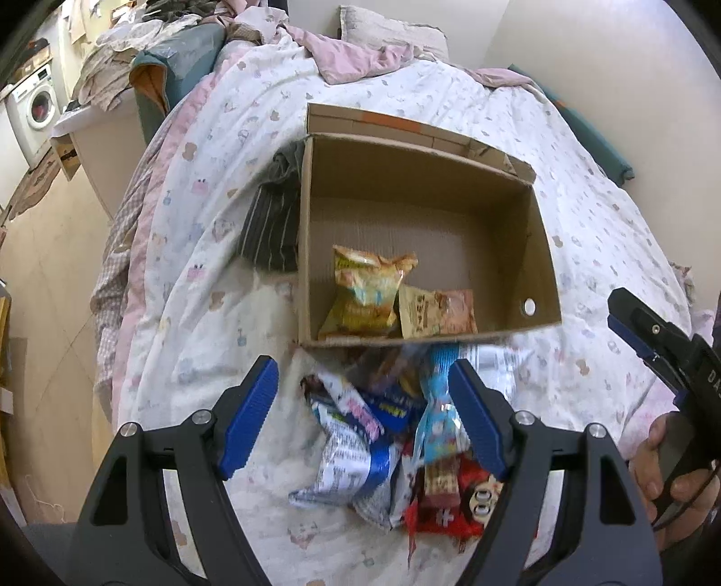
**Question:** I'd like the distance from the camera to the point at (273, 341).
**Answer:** 26.2 centimeters

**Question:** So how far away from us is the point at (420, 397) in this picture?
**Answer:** 22.9 centimeters

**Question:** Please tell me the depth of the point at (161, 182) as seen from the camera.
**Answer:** 25.6 centimeters

